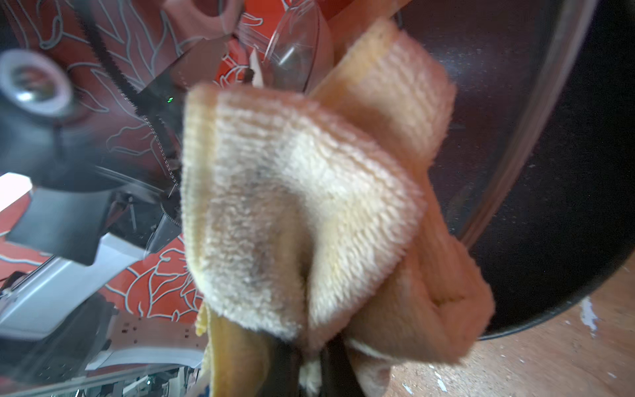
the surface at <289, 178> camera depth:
5.8 centimetres
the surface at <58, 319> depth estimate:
27.3 centimetres
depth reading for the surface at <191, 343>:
42.3 centimetres
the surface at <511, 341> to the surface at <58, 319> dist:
49.4 centimetres
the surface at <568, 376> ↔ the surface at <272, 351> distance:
24.1 centimetres
